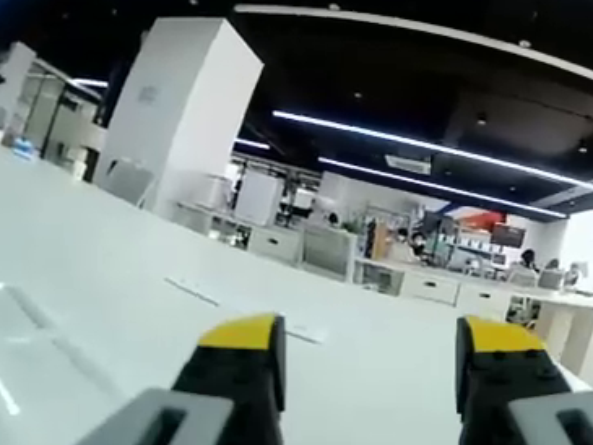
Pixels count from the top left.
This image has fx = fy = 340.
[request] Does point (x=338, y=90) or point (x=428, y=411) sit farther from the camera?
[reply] point (x=338, y=90)
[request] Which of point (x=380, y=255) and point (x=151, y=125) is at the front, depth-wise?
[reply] point (x=380, y=255)
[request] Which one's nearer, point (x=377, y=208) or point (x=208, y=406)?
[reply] point (x=208, y=406)
